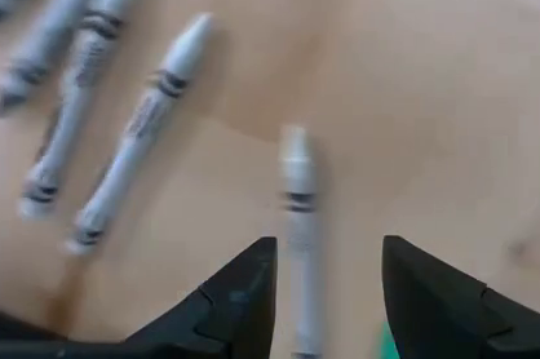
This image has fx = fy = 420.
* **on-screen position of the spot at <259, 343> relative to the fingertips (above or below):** below
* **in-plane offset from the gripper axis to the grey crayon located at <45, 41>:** 9 cm to the left and 5 cm up
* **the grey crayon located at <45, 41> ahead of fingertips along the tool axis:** 4 cm
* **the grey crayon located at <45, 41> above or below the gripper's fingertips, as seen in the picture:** above
